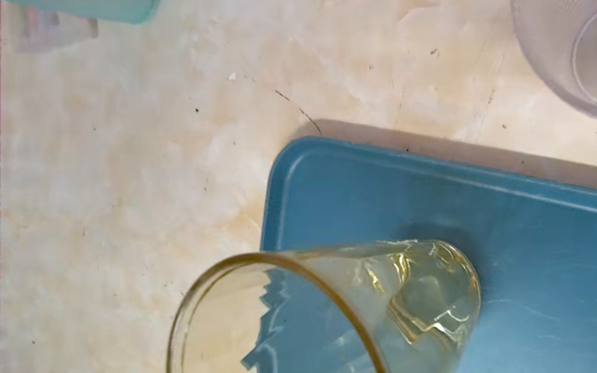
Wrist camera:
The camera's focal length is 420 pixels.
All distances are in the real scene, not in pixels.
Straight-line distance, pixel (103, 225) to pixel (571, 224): 400 millimetres.
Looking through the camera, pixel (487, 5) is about 217 millimetres away.
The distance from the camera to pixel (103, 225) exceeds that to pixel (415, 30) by 194 millimetres.
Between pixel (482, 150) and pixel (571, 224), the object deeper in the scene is pixel (482, 150).
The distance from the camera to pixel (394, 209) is 249 millimetres.
